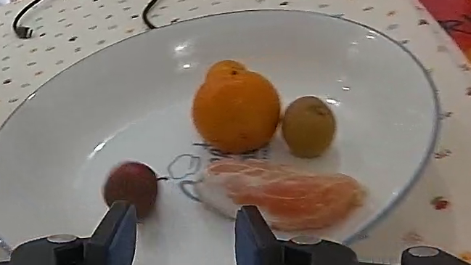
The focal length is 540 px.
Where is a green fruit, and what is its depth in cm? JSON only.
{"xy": [306, 125], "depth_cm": 23.7}
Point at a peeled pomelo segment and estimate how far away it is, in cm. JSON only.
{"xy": [295, 201], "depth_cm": 19.9}
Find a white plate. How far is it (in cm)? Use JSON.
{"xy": [121, 106], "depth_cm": 30.7}
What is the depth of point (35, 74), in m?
0.411
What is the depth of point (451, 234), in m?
0.190
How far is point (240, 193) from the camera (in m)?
0.209
